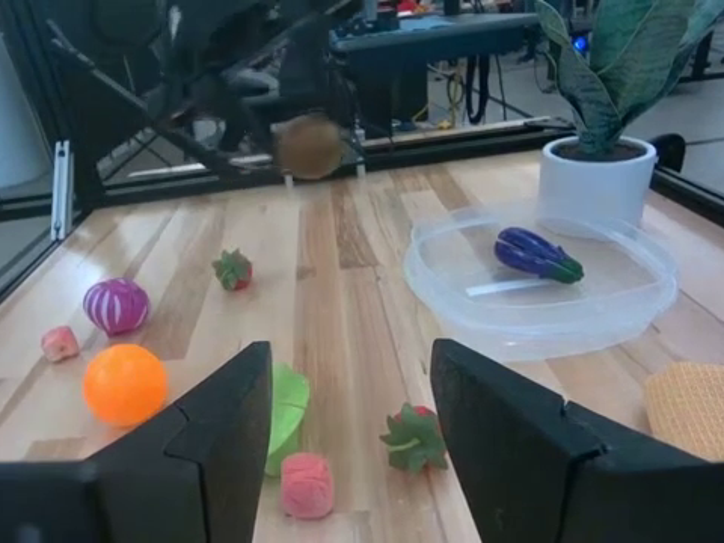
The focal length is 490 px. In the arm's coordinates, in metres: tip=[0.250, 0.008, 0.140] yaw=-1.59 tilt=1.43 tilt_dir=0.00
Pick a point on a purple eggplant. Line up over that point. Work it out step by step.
Purple eggplant: pixel (539, 255)
Where the gripper would land: below the picture
Error right in the picture: about 0.165 m
Error up in the picture: about 0.269 m
Picture right, in the arm's axes = (cos(yaw), sin(yaw)) = (cos(-1.59), sin(-1.59)) = (-0.019, -1.000)
Picture up, in the arm's axes = (-sin(yaw), cos(yaw)) = (1.000, -0.019)
Move = error right * picture right + error up * picture up = 0.165 * (-0.019, -1.000) + 0.269 * (1.000, -0.019) = (0.266, -0.170) m
Goal = tip + move = (0.250, 0.008) + (0.266, -0.170) = (0.516, -0.162) m
Length of the move = sqrt(0.266^2 + (-0.170)^2) = 0.316 m
Lined up before moving (within 0.02 m)? 0.316 >= 0.02, so no
